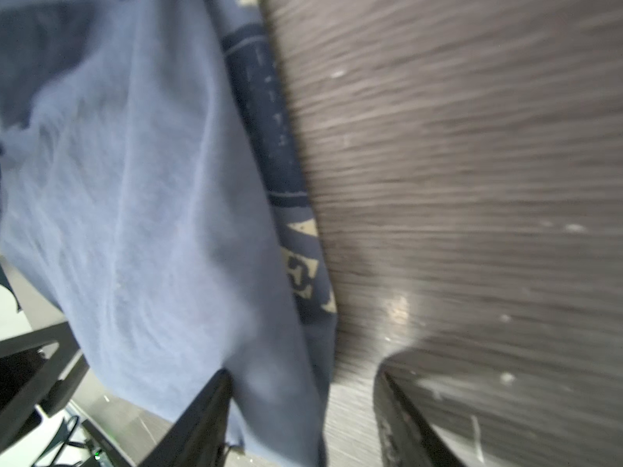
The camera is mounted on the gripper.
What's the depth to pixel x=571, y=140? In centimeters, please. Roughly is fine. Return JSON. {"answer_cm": 5}
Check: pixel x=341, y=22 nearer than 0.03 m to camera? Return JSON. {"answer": false}
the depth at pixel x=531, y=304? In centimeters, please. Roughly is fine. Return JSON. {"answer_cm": 6}
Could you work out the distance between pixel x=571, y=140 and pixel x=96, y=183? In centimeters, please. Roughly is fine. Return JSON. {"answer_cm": 13}
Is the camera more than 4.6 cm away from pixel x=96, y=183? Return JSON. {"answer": true}
